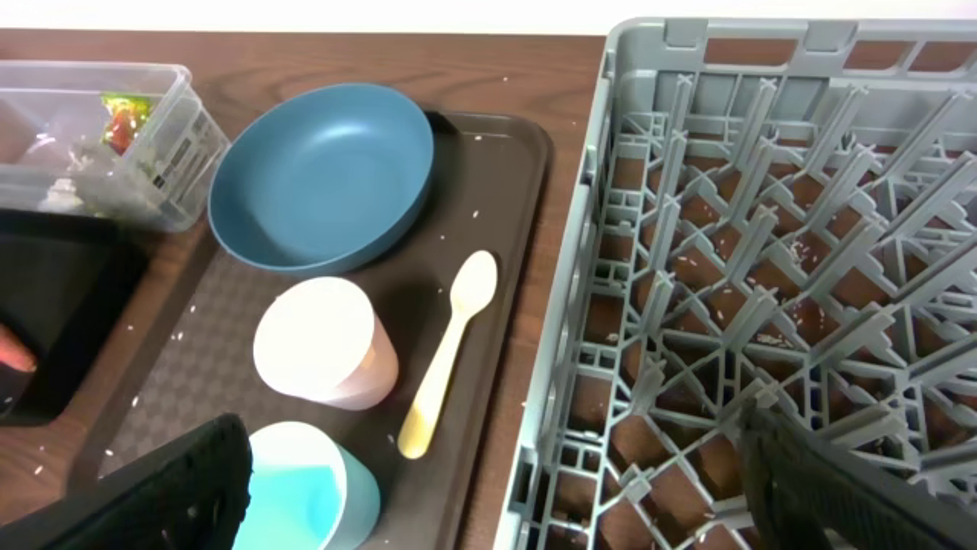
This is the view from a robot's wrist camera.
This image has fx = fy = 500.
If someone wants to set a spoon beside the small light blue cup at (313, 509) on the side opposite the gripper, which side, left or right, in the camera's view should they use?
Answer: left
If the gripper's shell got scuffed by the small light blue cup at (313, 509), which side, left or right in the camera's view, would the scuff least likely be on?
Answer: right
